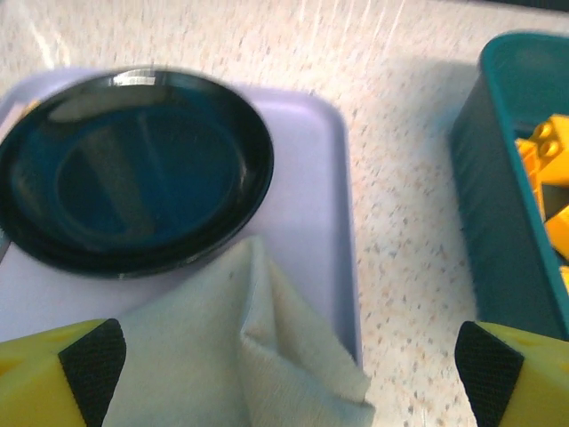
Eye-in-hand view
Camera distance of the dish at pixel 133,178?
It's about 7.8 in away.

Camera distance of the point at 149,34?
It's about 11.6 in away.

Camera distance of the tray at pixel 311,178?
It's about 8.6 in away.

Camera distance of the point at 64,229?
It's about 6.6 in away.

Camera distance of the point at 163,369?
It's about 5.2 in away.

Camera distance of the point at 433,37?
It's about 13.1 in away.

